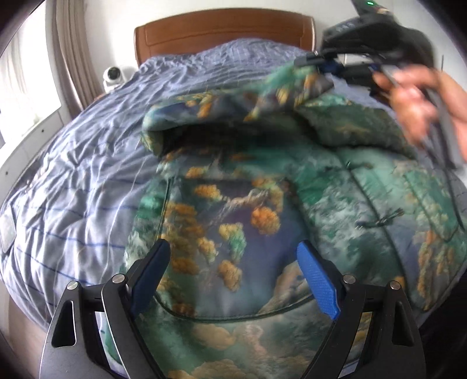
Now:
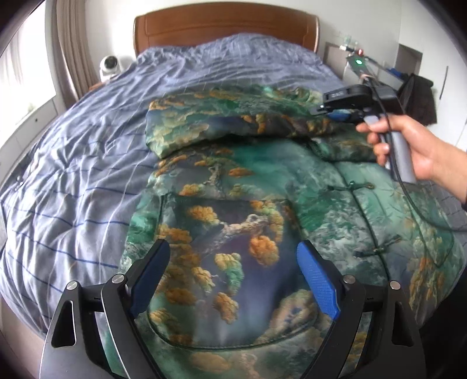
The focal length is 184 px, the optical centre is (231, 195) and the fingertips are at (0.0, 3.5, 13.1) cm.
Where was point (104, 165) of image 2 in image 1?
[113, 161]
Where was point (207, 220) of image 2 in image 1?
[211, 197]
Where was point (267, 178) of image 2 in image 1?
[267, 161]
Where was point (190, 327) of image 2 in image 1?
[193, 297]
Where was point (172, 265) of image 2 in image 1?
[177, 236]
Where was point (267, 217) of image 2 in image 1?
[267, 191]
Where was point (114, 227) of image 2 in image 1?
[123, 211]
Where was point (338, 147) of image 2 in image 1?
[335, 133]
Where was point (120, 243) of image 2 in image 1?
[129, 225]
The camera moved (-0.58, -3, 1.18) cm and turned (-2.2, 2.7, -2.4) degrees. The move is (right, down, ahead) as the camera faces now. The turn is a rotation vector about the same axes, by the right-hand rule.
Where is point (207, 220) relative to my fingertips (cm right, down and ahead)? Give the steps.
Same point in image 1: (211, 197)
Lens distortion: small
Corrected for the turn = (211, 197) rotated by (2.2, -2.7, 2.4) degrees = (202, 189)
Parallax in y = 189 − 220 = -31 px
Pixels from centre = 189 − 195 = -6 px
Depth = (focal length × move down − pixels from centre × move ahead) / parallax = (184 × (-3) − (-6) × 1.18) / (-31) = (-552 − (-7.08)) / (-31) = -544.92 / (-31) = 17.6 cm
Right of the camera = (x − centre x) × depth / focal length = (207 − 231) × 17.6 / 184 = -2.3 cm
Down from the camera = (y − centre y) × depth / focal length = (220 − 195) × 17.6 / 184 = 2.4 cm
From the fingertips = (right, down, depth) − fingertips = (-2.3, 2.4, 17.6) − (0.0, 3.5, 13.1) = (-2.3, -1.1, 4.5) cm
If I closed now, would that point be between the fingertips? no
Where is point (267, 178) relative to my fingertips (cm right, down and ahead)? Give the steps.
Same point in image 1: (267, 161)
Lens distortion: small
Corrected for the turn = (267, 161) rotated by (2.2, -2.7, 2.4) degrees = (260, 155)
Parallax in y = 155 − 178 = -23 px
Pixels from centre = 155 − 195 = -40 px
Depth = (focal length × move down − pixels from centre × move ahead) / parallax = (184 × (-3) − (-40) × 1.18) / (-23) = (-552 − (-47.2)) / (-23) = -504.8 / (-23) = 21.9 cm
Right of the camera = (x − centre x) × depth / focal length = (267 − 231) × 21.9 / 184 = 4.3 cm
Down from the camera = (y − centre y) × depth / focal length = (178 − 195) × 21.9 / 184 = -2.0 cm
From the fingertips = (right, down, depth) − fingertips = (4.3, -2.0, 21.9) − (0.0, 3.5, 13.1) = (4.3, -5.5, 8.8) cm
If I closed now, would that point be between the fingertips? no
